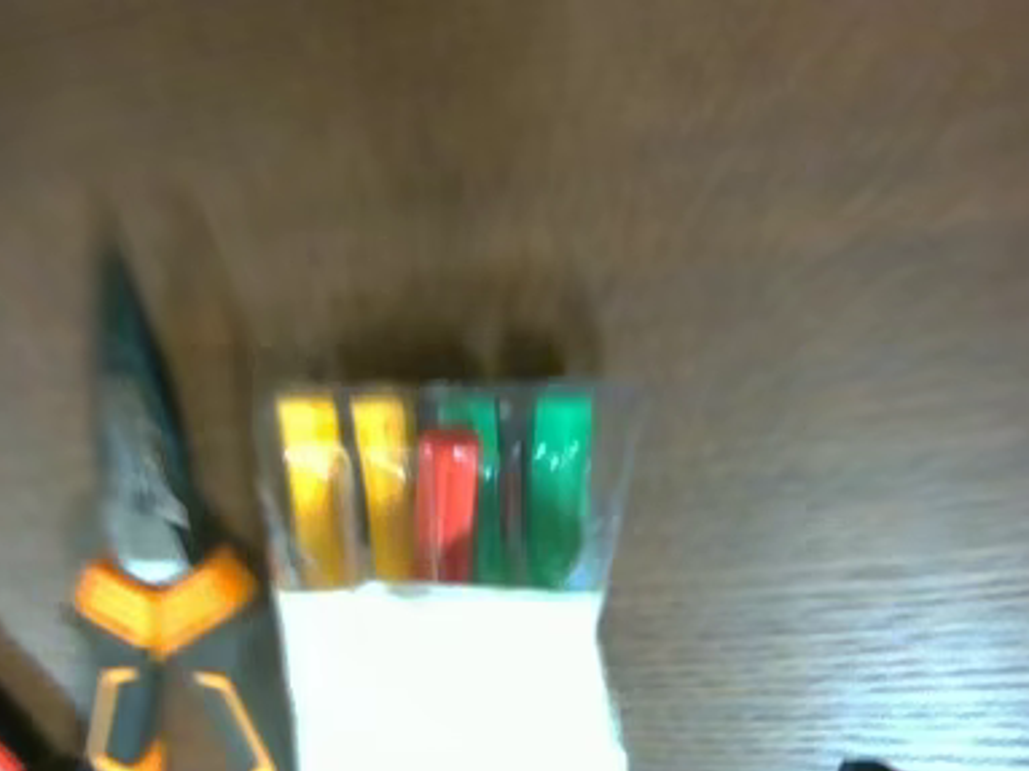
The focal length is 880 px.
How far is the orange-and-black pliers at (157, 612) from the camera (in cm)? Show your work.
Actual size ≈ 3.9 cm
Edge pixels: (81, 625), (262, 595)
Size in the image = √((262 − 81)² + (625 − 595)²) = 183 px
Distance from the camera = focal length × actual size ÷ size in the image = 880 × 3.9 ÷ 183 = 18.8 cm
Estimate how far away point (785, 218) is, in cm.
15.7
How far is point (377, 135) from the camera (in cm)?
16.3
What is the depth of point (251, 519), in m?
0.192
